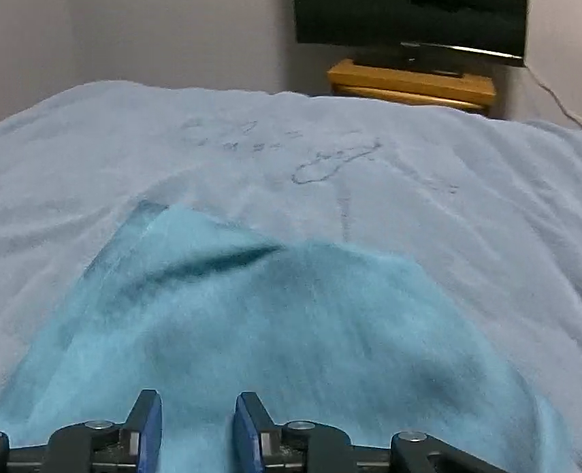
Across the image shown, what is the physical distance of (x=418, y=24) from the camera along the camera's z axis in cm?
177.1

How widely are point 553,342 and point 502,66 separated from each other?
168.4cm

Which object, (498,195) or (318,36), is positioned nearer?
(498,195)

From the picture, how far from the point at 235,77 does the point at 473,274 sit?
1.990m

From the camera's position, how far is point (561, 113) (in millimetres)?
1831

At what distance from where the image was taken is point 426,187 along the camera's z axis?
73.5cm

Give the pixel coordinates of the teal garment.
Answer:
[261,324]

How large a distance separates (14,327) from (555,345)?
548 mm

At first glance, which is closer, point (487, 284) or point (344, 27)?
point (487, 284)

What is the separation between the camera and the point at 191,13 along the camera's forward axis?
2.244 m

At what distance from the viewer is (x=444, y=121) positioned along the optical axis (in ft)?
3.225

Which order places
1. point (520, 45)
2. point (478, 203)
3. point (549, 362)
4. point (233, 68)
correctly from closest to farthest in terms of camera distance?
point (549, 362) → point (478, 203) → point (520, 45) → point (233, 68)

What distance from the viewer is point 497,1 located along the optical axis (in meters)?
1.611

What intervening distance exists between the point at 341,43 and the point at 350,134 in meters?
1.153

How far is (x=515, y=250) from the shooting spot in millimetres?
596

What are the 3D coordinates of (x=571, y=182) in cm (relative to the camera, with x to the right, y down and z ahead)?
(48.5, -10.1, 78.8)

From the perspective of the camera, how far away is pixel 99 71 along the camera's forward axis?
2.551m

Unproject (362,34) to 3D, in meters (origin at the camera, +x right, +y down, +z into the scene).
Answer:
(0.295, -0.771, 1.866)

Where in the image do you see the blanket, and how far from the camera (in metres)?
[534,229], 0.644 metres
